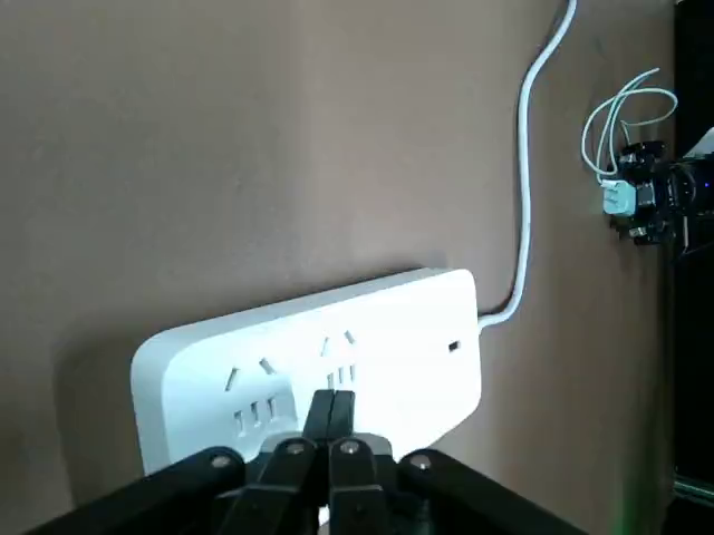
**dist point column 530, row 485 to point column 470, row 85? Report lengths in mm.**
~348 millimetres.

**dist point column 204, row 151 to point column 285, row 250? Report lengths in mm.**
~52 millimetres.

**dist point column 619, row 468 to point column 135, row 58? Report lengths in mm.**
~765 millimetres.

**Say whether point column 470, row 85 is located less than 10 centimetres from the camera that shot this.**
No.

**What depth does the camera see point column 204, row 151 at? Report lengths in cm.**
~16.2 centimetres.

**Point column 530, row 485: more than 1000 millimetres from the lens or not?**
No.

